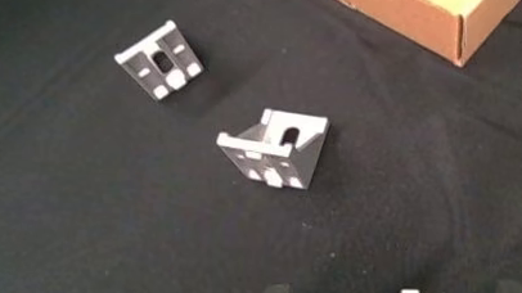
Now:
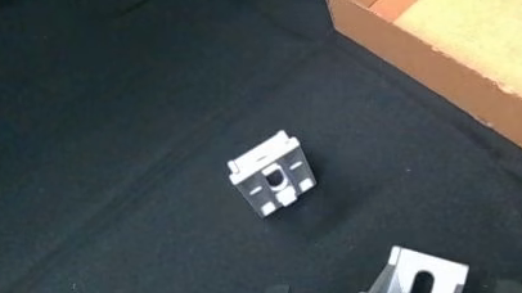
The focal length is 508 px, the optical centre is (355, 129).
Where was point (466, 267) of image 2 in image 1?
[325, 119]
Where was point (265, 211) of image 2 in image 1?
[158, 94]
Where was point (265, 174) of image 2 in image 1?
[148, 54]
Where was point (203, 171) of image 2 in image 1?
[103, 71]
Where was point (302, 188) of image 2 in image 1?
[190, 73]
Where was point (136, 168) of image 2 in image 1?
[45, 74]
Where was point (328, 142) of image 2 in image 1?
[215, 34]
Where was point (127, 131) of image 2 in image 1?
[35, 44]
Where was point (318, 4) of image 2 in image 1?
out of view
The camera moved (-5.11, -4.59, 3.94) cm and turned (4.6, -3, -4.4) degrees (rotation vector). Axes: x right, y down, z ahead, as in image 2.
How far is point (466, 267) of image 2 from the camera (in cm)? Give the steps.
In image 1: (325, 119)
Lens distortion: small
Without the rotation = (325, 119) rotated by (-4.6, 3, 4.4) degrees = (351, 159)
Disparity in x = 351 - 466 = -115 px
Pixels from centre = 351 - 355 = -4 px
Depth = (focal length * move right - pixels from centre * move ahead) / disparity = (508 * (-5.11) - (-4) * 3.94) / (-115) = (-2595.88 - (-15.76)) / (-115) = -2580.12 / (-115) = 22.4 cm
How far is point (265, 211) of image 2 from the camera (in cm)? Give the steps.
In image 1: (158, 94)
Lens distortion: small
Without the rotation = (158, 94) rotated by (-4.6, 3, 4.4) degrees = (190, 121)
Disparity in y = 121 - 211 = -90 px
Pixels from centre = 121 - 129 = -8 px
Depth = (focal length * move down - pixels from centre * move ahead) / disparity = (508 * (-4.59) - (-8) * 3.94) / (-90) = (-2331.72 - (-31.52)) / (-90) = -2300.2 / (-90) = 25.6 cm
